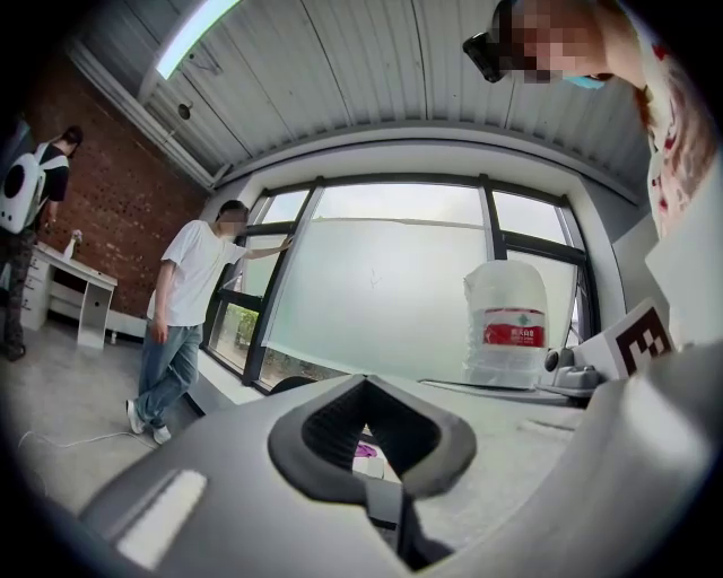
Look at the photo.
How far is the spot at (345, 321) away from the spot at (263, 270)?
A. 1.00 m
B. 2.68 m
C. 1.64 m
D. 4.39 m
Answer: A
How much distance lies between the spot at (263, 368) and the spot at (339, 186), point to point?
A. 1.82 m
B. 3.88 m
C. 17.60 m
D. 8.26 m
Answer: A
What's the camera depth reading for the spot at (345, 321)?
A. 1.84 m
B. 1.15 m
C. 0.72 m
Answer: B
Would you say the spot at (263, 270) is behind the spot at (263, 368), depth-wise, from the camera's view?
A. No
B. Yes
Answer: B
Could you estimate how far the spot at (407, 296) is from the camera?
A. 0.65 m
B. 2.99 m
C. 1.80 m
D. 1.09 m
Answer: D
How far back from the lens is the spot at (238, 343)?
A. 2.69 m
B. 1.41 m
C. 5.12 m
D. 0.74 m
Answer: B
